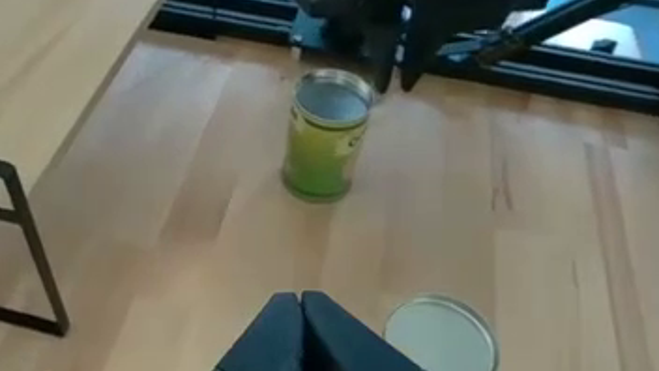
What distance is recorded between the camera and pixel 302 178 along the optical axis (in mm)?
544

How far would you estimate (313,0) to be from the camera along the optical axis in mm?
401

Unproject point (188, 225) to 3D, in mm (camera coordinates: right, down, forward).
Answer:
(-123, 35, 516)

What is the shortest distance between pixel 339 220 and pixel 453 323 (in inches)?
7.38

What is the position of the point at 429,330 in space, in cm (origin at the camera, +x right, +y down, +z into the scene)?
(5.9, 8.8, 37.4)

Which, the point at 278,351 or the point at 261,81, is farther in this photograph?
the point at 261,81

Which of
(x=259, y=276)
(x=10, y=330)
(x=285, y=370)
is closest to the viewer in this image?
(x=285, y=370)

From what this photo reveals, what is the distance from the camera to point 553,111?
2.306 feet

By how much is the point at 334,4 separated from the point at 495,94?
35.0 cm

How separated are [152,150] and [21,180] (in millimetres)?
235

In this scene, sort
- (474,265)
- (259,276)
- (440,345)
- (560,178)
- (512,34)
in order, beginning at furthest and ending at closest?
(512,34) > (560,178) > (474,265) > (259,276) > (440,345)

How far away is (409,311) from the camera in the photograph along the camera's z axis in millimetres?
380

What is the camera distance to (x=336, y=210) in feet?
1.819

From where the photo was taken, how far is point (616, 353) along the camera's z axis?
50.1 cm

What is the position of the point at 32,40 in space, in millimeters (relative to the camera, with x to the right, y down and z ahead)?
(-220, -108, 426)

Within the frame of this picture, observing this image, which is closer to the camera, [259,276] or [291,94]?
[259,276]

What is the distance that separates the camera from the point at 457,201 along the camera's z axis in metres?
0.586

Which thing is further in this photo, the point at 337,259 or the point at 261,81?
the point at 261,81

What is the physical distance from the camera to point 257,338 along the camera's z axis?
3.26 inches

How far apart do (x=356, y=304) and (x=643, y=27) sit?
0.601 metres

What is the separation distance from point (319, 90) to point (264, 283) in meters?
0.164

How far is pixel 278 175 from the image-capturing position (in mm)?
573

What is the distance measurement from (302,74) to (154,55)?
168 millimetres
